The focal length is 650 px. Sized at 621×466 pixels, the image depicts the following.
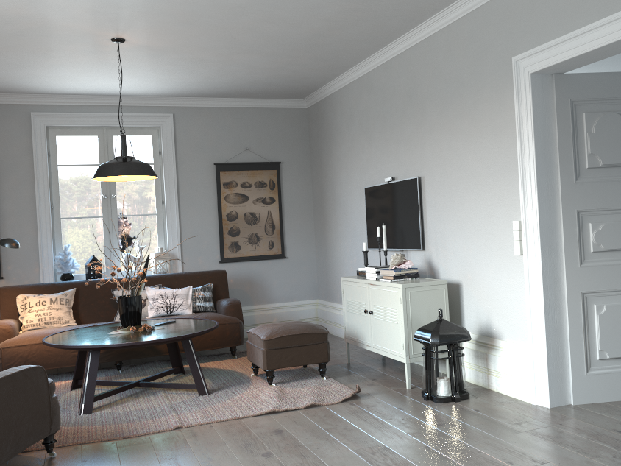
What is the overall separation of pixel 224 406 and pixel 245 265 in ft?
10.4

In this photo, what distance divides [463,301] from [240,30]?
2.66 meters

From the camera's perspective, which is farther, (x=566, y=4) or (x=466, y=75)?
(x=466, y=75)

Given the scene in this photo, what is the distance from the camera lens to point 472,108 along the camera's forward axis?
460 centimetres

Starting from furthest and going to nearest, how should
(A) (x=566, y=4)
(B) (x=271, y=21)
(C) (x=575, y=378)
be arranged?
1. (B) (x=271, y=21)
2. (C) (x=575, y=378)
3. (A) (x=566, y=4)

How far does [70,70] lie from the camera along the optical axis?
19.4ft

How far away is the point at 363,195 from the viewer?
644 cm

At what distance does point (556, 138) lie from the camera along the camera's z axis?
4.03 m

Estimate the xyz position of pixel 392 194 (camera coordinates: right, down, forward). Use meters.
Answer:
(0.73, -0.34, 5.77)

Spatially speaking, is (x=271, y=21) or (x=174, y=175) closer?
(x=271, y=21)

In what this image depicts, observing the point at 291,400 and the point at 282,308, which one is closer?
the point at 291,400

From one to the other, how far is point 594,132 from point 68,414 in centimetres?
395

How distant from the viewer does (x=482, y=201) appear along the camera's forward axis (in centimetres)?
456

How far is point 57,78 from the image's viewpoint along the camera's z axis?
617 centimetres

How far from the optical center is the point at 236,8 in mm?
4516

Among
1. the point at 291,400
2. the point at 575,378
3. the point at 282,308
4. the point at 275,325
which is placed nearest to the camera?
the point at 575,378

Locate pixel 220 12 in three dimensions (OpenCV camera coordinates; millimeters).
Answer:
(-630, -1541, 4586)

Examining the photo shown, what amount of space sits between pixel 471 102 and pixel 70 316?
4072 mm

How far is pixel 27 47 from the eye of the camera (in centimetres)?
517

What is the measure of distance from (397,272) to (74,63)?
3.31 metres

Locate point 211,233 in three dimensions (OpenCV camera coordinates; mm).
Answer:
(-1118, 8, 7420)

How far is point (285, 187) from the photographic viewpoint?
25.3 feet

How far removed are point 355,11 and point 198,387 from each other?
297 centimetres
